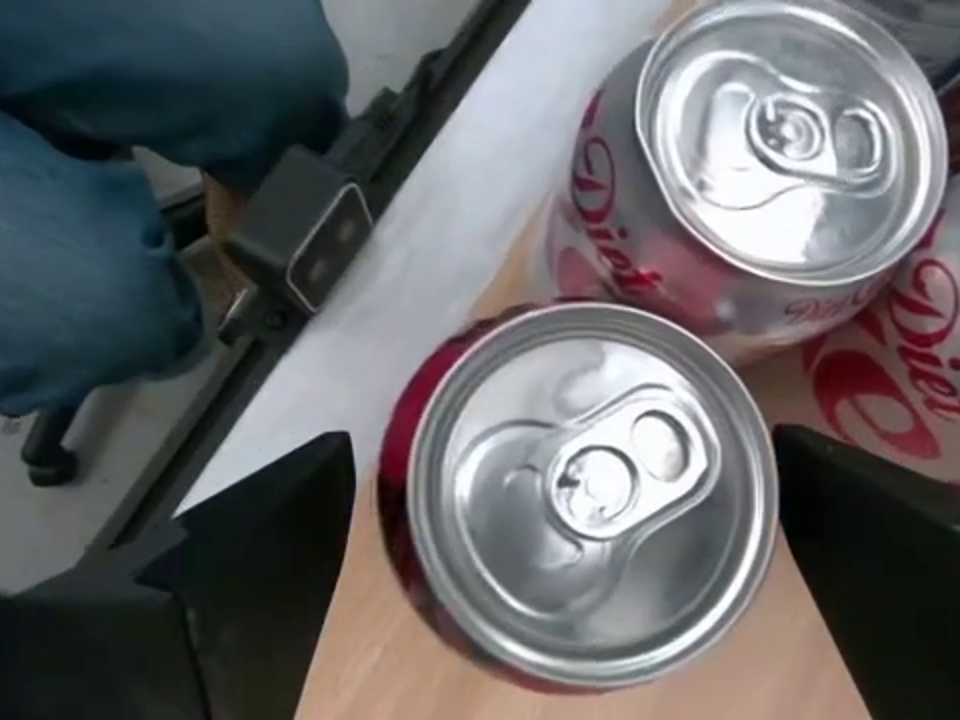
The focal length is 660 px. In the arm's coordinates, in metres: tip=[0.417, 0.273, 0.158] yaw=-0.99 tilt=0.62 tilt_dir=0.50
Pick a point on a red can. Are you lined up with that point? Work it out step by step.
Red can: at (571, 491)
Where the gripper would land if it went straight down: (560, 471)
Gap right in the image ≈ -0.001 m
Gap up in the image ≈ -0.004 m
Image right, in the arm's axes = (cos(yaw), sin(yaw)) = (cos(-0.99), sin(-0.99)) = (0.549, -0.836)
Image up, in the arm's axes = (-sin(yaw), cos(yaw)) = (0.836, 0.549)
Move = gap right × image right + gap up × image up = -0.001 × (0.549, -0.836) + (-0.004) × (0.836, 0.549) = (-0.004, -0.001) m
New position = tip + move = (0.417, 0.273) + (-0.004, -0.001) = (0.413, 0.272) m
Distance to move = √((-0.004)² + (-0.001)²) = 0.004 m
Lined up (within 0.02 m)? 0.004 < 0.02, so yes
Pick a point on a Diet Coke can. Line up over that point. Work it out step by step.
Diet Coke can: at (761, 149)
Where the gripper would land if it went straight down: (560, 471)
Gap right in the image ≈ 0.034 m
Gap up in the image ≈ 0.053 m
Image right, in the arm's axes = (cos(yaw), sin(yaw)) = (cos(-0.99), sin(-0.99)) = (0.549, -0.836)
Image up, in the arm's axes = (-sin(yaw), cos(yaw)) = (0.836, 0.549)
Move = gap right × image right + gap up × image up = 0.034 × (0.549, -0.836) + 0.053 × (0.836, 0.549) = (0.063, 0.001) m
New position = tip + move = (0.417, 0.273) + (0.063, 0.001) = (0.480, 0.274) m
Distance to move = √(0.063² + 0.001²) = 0.063 m
Lined up already (within 0.02 m)? 0.063 ≥ 0.02, so no
